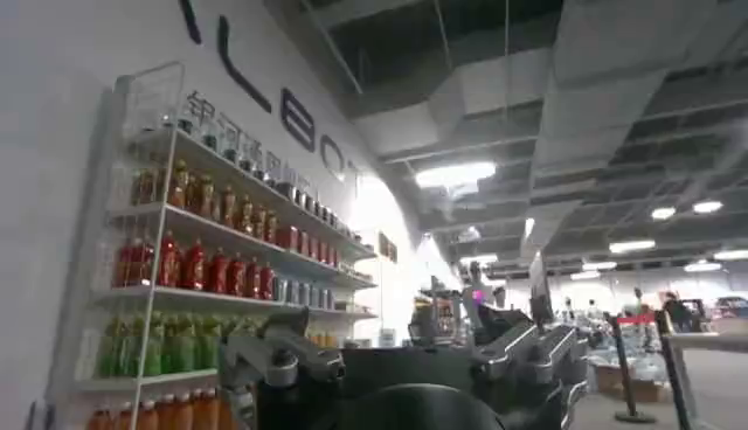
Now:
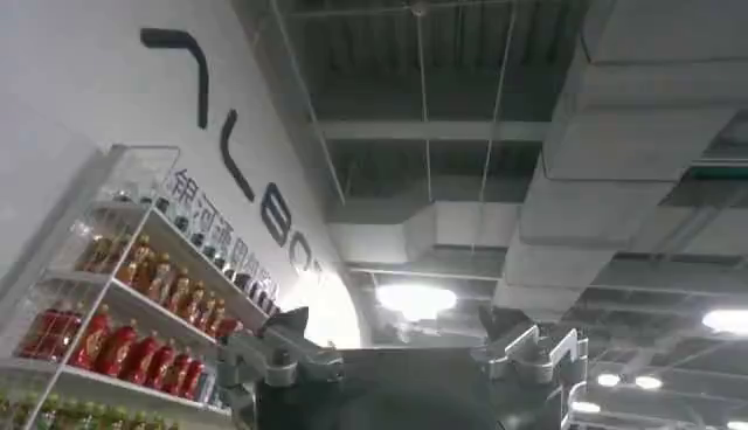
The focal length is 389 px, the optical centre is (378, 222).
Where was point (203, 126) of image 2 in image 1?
[198, 41]
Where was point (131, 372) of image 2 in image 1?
[213, 284]
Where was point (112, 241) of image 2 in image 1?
[153, 172]
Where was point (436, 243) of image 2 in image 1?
[465, 114]
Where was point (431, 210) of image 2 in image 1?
[455, 79]
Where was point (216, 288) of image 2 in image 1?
[263, 199]
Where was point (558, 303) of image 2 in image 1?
[603, 147]
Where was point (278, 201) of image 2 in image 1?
[296, 107]
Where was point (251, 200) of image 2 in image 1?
[270, 111]
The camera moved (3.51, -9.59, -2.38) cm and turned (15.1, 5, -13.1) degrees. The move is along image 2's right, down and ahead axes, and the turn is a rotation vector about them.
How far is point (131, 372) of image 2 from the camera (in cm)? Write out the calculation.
In image 1: (213, 284)
Lens distortion: small
Without the rotation = (213, 284) rotated by (-15.1, -5, 13.1) degrees = (134, 351)
Disparity in y = 351 − 372 = -21 px
Pixels from centre = 351 − 222 = 129 px
Depth = (focal length × move down − pixels from centre × move ahead) / disparity = (389 × (-9.59) − 129 × (-2.38)) / (-21) = (-3730.51 − (-307.02)) / (-21) = -3423.49 / (-21) = 163.0 cm
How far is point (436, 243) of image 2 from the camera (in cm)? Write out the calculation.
In image 1: (465, 114)
Lens distortion: small
Without the rotation = (465, 114) rotated by (-15.1, -5, 13.1) degrees = (438, 237)
Disparity in y = 237 − 243 = -6 px, too small to triangulate
Depth ≈ 561.7 cm
